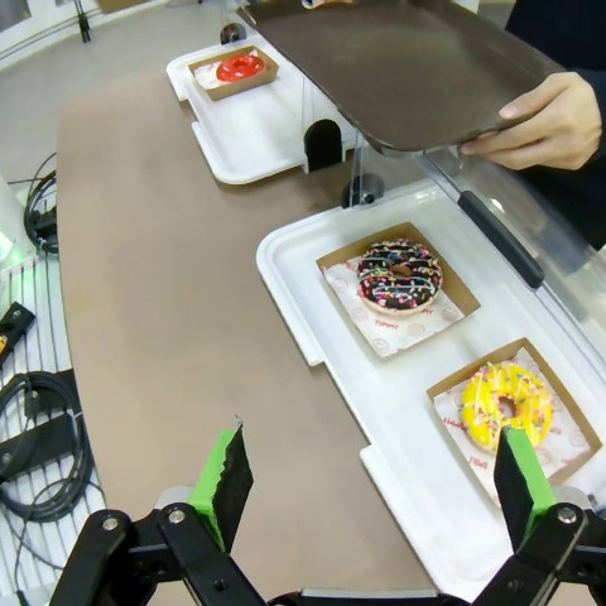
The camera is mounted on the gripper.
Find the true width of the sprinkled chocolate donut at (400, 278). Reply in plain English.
I'd estimate 91 millimeters.
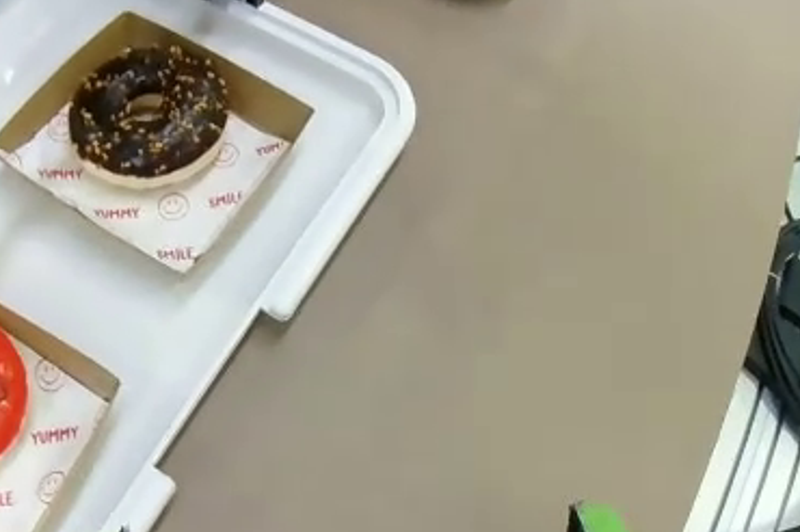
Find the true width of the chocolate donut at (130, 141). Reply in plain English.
I'd estimate 90 millimeters.
